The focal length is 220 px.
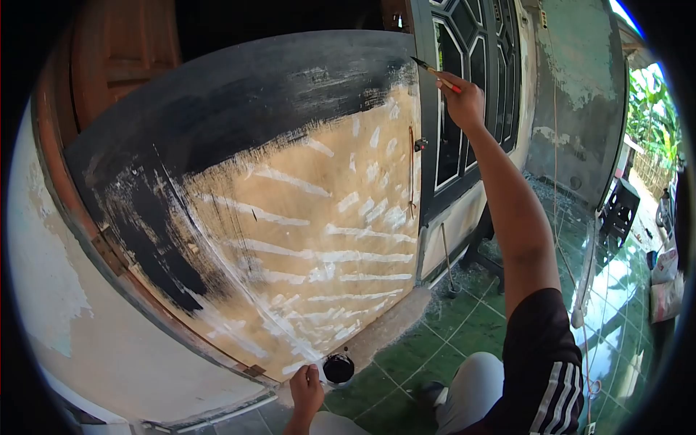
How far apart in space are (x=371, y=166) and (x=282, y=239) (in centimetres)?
27.8

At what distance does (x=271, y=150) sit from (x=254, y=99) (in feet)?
0.332

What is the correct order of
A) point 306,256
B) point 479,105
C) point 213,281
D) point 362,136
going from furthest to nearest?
1. point 306,256
2. point 362,136
3. point 213,281
4. point 479,105

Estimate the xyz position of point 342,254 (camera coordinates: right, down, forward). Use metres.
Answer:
(-0.019, 0.098, 0.628)

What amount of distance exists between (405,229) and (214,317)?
26.25 inches

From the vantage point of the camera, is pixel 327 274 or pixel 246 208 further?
pixel 327 274

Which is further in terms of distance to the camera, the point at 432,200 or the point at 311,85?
the point at 432,200

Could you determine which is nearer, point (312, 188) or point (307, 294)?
point (312, 188)

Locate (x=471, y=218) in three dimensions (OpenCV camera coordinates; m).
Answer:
(0.736, -0.012, 1.208)

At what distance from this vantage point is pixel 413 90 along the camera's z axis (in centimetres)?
50.8

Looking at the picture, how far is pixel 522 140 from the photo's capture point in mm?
1512

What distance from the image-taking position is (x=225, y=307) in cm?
45.5

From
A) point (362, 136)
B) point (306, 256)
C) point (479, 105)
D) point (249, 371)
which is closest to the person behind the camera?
point (479, 105)

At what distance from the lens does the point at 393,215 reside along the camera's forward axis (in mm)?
698

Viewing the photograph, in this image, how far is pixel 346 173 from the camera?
1.665 ft

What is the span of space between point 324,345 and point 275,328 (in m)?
0.340

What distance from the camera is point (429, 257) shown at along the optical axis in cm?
103.4

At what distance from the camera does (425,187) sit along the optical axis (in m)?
0.781

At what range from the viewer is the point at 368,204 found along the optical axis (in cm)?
60.4

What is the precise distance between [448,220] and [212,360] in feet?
3.579

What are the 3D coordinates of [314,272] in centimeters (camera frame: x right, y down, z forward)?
(-9.6, 14.3, 59.4)

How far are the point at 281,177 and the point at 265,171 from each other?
37mm

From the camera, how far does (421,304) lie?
107.3cm
